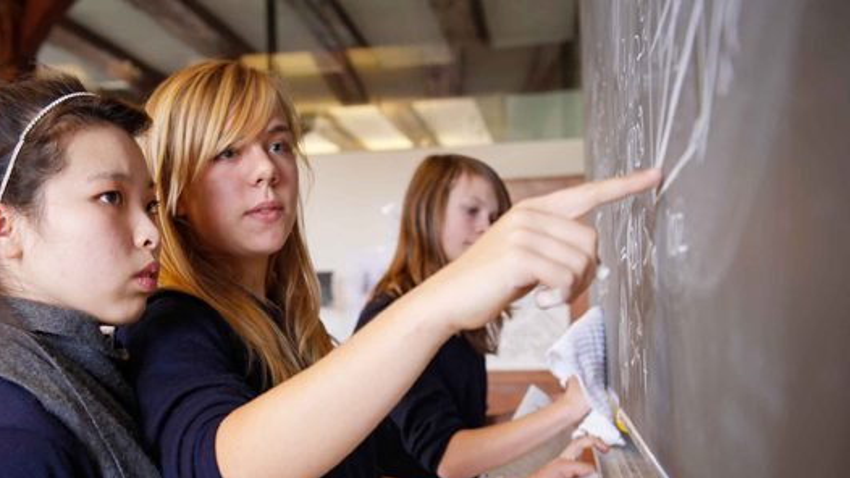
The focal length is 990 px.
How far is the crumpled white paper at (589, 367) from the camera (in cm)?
161.0
